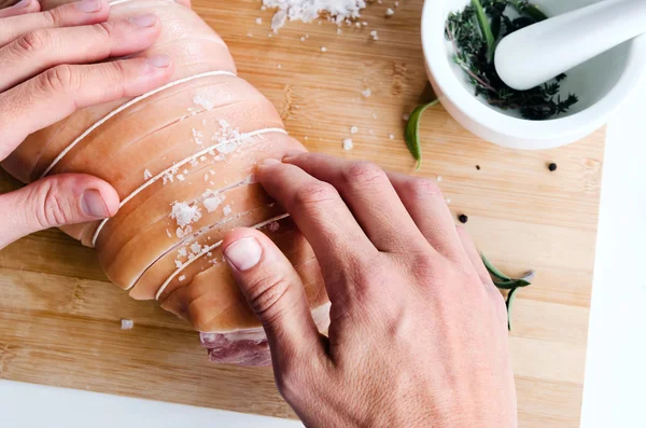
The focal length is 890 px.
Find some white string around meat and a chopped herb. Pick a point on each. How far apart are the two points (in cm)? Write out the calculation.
White string around meat: pixel (128, 105), depth ≈ 44.2 cm
Chopped herb: pixel (507, 285), depth ≈ 52.2 cm
Offset in the image plane ≈ 22.6 cm
Depth offset = 52.2 - 44.2 = 8.0 cm
Distance = sqrt(offset in the image plane^2 + depth offset^2) = sqrt(22.6^2 + 8.0^2) = 24.0 cm
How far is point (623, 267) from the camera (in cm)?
58.5
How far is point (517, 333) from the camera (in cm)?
53.1
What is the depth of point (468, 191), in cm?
53.4
